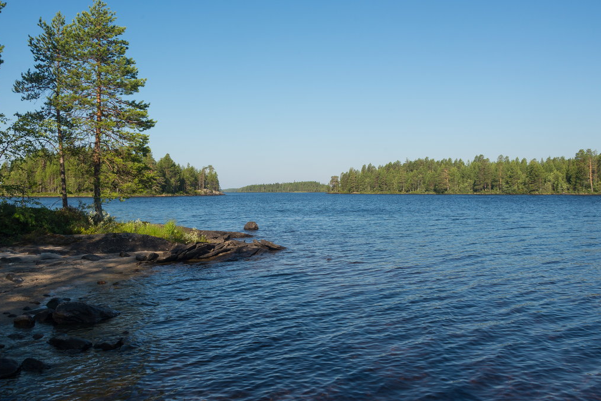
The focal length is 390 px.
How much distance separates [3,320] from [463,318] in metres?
16.0

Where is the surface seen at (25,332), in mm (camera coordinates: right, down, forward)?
(-8665, 4153, 11967)

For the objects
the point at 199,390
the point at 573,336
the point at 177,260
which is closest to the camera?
the point at 199,390

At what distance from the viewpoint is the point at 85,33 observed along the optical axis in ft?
104

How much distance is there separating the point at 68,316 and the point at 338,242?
26152 millimetres

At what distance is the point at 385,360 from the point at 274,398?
357cm

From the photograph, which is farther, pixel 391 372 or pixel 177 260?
pixel 177 260

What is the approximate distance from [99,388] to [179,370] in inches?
74.2

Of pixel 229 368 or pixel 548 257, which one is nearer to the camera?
pixel 229 368

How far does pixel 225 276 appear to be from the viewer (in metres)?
21.9

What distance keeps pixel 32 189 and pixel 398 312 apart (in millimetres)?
25657

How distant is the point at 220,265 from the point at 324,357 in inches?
623

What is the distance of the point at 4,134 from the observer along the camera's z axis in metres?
25.3

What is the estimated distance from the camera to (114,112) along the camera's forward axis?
109ft

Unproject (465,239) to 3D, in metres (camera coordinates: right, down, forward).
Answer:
(15.56, 3.74, 37.34)

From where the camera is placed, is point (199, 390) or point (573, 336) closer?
point (199, 390)

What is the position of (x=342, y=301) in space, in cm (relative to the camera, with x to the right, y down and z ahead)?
(177, 429, 1662)

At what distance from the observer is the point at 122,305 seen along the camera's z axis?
15419 millimetres

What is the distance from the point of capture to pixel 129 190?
32611 mm

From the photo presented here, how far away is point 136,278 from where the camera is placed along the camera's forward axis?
2052 cm

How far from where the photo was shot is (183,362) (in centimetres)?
1030

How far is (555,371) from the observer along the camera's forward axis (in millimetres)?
10214

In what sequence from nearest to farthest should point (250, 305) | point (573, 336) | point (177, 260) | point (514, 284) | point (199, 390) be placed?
point (199, 390) → point (573, 336) → point (250, 305) → point (514, 284) → point (177, 260)
